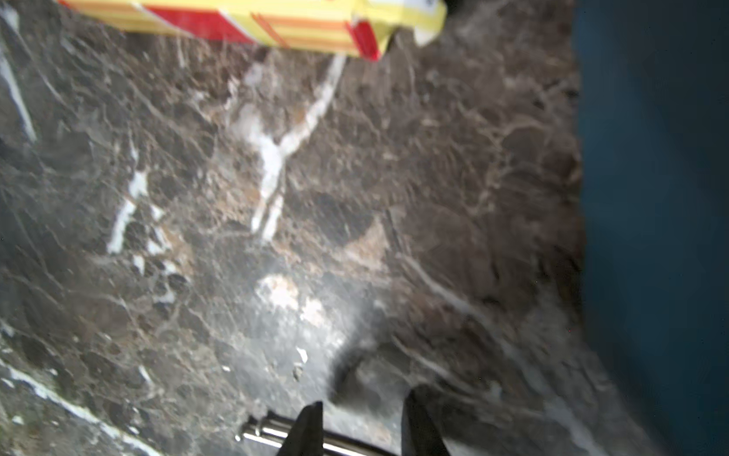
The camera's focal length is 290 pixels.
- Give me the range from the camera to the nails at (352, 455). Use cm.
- 10.2 cm.
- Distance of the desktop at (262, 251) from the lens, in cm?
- 10.0 cm.
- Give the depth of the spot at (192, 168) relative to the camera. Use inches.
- 4.0 in.
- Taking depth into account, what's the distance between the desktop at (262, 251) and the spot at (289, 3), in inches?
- 2.6 in.
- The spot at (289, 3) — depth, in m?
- 0.066 m.
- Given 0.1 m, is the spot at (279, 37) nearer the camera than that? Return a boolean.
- True
